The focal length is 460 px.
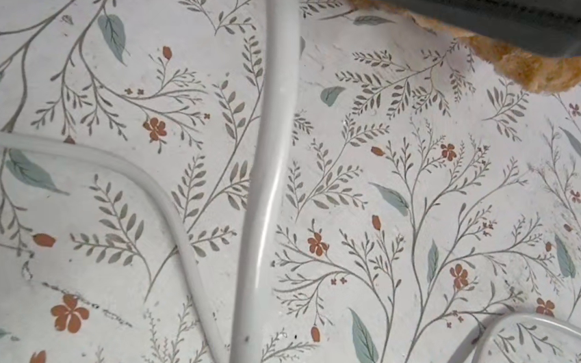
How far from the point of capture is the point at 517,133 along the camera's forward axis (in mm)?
382

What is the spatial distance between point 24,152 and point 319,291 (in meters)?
0.168

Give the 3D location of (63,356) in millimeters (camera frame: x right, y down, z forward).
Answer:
(-103, 75, 196)

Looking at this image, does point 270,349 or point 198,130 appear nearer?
point 270,349

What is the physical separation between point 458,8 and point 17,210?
21.0 centimetres

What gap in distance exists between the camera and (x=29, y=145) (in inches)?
9.06

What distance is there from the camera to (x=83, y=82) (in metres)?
0.256

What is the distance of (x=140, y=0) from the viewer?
293mm

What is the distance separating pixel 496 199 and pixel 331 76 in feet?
0.481

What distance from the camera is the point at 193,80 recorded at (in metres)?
0.283

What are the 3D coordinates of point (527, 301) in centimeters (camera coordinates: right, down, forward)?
(16.4, 8.0, 31.8)

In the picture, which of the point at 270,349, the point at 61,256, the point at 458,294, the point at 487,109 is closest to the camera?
the point at 61,256

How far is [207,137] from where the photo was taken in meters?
0.272

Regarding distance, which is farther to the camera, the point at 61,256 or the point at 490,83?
the point at 490,83

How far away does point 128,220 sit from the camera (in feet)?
0.765

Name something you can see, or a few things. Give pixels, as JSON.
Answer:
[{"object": "pale grey cord", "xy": [269, 134]}]

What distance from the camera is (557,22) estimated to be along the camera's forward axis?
78 millimetres

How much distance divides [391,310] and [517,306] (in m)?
0.103
